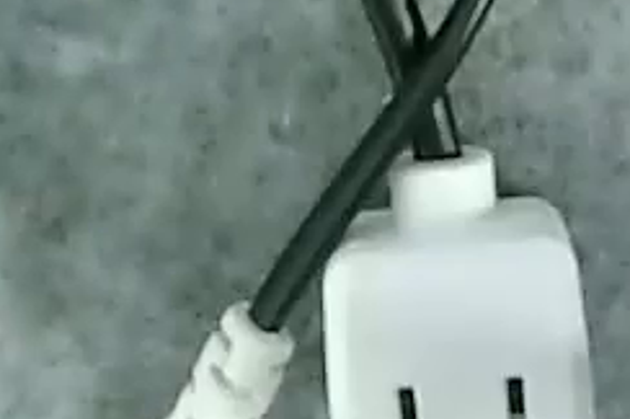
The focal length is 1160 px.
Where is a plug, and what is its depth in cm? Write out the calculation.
Pixel: (458, 358)
Opposite edges: (328, 401), (590, 379)
Apparent span = √((590 − 328)² + (401 − 379)²) = 263 px
Actual span ≈ 3.1 cm
Depth = focal length × actual span / apparent span = 1160 × 3.1 / 263 = 13.7 cm
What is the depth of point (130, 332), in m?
0.157
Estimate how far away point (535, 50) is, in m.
0.142
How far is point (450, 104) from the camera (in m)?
0.145
